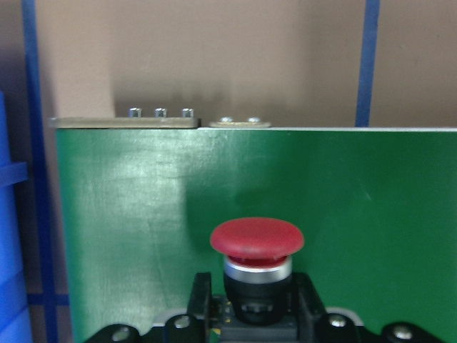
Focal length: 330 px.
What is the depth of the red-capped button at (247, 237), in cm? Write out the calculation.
Real span: about 3.9 cm
Opposite edges: (211, 236), (303, 241)
Span in pixels = sqrt((303 - 211)^2 + (241 - 236)^2) = 92 px
Depth = focal length * real span / span in pixels = 330 * 3.9 / 92 = 14.0 cm
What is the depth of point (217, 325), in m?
0.135
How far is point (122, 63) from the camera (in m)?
0.237
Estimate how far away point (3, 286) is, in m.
0.238
